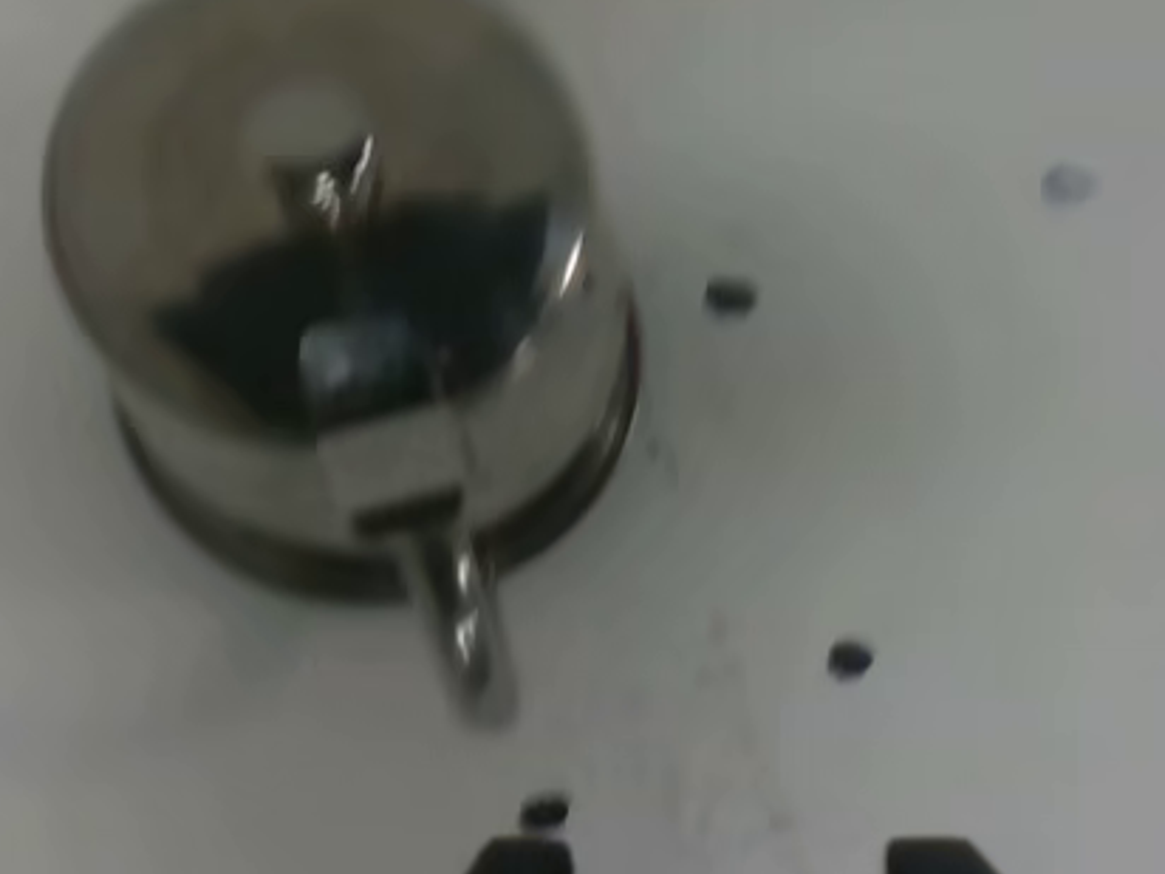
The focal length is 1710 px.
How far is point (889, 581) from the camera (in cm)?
32.1
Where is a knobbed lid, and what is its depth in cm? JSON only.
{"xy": [318, 182], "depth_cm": 23.2}
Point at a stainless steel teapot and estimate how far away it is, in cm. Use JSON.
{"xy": [343, 275], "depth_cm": 23.1}
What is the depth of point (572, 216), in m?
0.25
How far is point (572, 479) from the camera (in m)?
0.32
